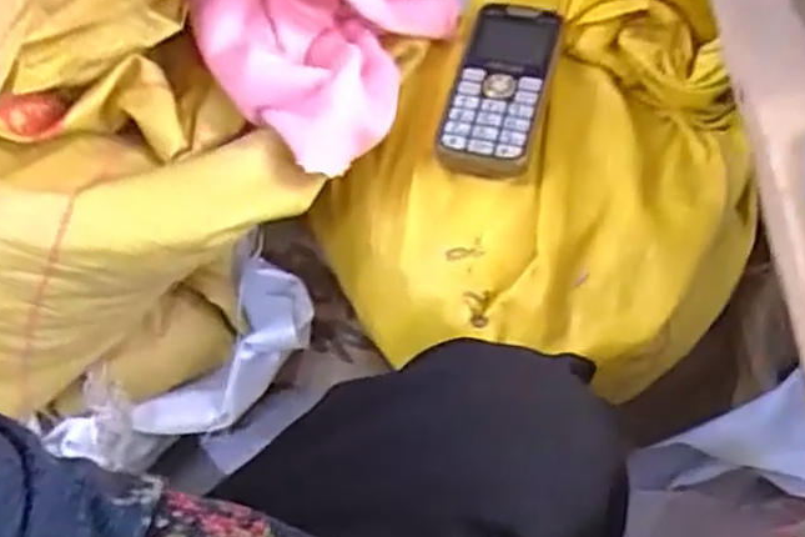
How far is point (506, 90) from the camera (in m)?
0.52
